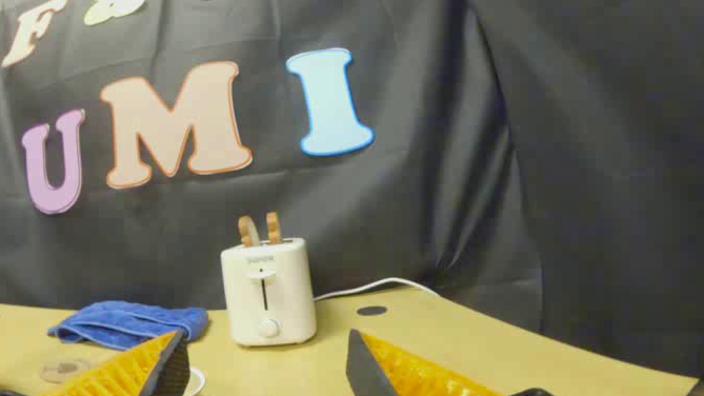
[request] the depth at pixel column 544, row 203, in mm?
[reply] Roughly 641 millimetres.
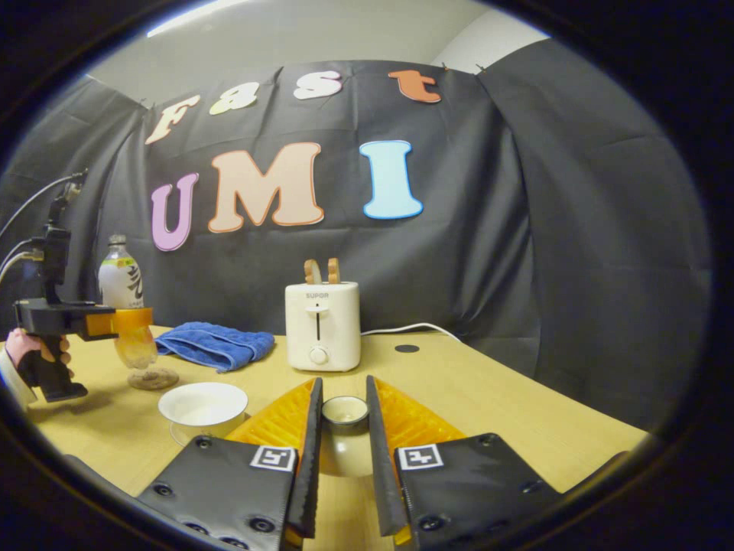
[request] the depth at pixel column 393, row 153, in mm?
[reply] Roughly 694 millimetres.
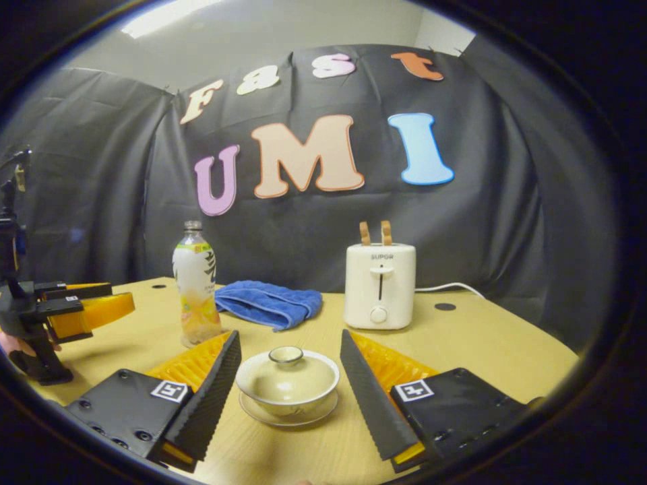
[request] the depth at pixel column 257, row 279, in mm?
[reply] Roughly 745 millimetres.
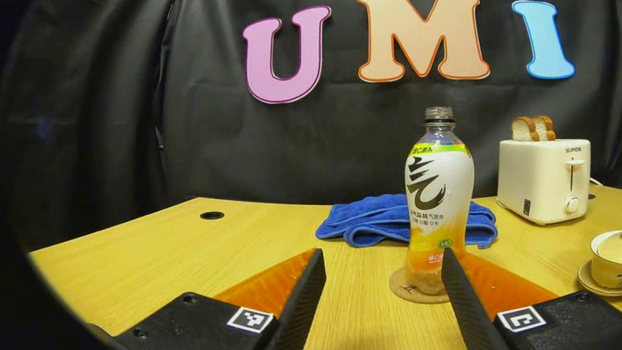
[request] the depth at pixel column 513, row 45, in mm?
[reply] Roughly 507 millimetres.
